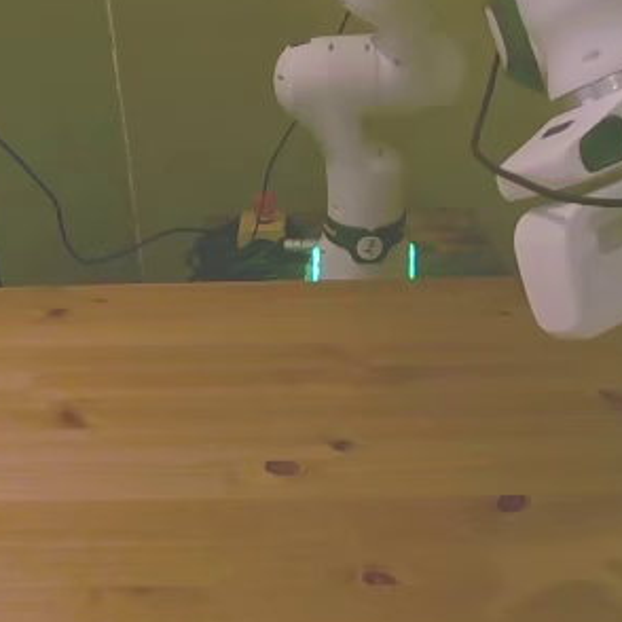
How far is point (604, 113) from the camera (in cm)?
42.6
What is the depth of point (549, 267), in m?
0.436
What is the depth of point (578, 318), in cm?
43.4
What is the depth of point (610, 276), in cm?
43.8
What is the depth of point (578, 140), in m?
0.418
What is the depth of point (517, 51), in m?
0.502
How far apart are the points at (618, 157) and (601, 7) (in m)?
0.078
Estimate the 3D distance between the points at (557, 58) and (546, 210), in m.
0.089
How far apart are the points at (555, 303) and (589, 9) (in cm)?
15.2
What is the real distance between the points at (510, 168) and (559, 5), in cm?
8.6
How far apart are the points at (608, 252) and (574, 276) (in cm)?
2.7
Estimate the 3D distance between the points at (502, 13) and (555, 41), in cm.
6.2
